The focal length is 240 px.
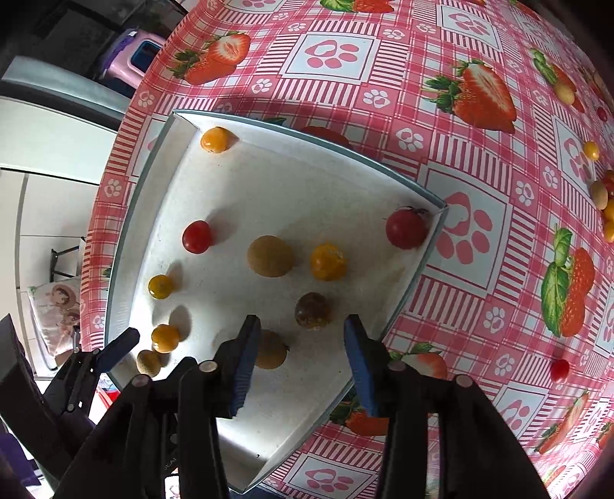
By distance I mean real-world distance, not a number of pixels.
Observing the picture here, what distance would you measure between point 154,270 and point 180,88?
0.617 ft

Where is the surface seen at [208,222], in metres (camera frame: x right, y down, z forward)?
(-0.071, -0.030, 0.169)

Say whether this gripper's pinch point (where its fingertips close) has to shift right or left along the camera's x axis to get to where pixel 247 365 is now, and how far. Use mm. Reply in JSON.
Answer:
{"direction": "left", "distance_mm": 25}

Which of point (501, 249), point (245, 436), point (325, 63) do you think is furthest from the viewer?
point (245, 436)

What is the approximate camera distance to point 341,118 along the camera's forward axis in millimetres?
142

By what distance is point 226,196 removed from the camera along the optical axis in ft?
0.541

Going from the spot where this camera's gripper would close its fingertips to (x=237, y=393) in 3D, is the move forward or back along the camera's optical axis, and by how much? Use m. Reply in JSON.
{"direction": "back", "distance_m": 0.053}

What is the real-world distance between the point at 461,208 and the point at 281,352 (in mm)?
148

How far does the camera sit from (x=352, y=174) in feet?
0.429

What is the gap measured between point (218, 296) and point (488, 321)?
19.5 cm

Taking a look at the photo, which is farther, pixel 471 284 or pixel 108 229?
pixel 108 229

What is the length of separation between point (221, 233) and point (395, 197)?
0.121 meters

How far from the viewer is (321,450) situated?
0.152 meters

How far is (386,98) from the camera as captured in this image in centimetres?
13.2

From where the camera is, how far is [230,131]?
0.502 feet

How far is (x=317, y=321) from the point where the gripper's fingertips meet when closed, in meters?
0.011

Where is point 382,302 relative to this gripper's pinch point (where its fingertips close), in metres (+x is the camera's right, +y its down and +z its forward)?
(0.049, -0.012, 0.007)

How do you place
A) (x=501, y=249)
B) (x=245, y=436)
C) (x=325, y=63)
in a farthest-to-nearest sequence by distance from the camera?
(x=245, y=436), (x=325, y=63), (x=501, y=249)

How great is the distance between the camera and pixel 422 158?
0.129 m

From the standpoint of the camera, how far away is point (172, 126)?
150 mm

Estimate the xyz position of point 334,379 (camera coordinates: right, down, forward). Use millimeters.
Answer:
(23, 80, 146)

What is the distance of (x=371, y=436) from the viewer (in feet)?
0.462

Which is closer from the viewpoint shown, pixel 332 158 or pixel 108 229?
pixel 332 158

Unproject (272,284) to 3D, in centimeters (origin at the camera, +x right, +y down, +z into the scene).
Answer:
(-1.9, 1.5, 15.5)

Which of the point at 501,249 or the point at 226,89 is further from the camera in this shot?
the point at 226,89

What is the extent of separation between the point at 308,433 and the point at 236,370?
8.4 centimetres

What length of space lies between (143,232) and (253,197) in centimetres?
11.6
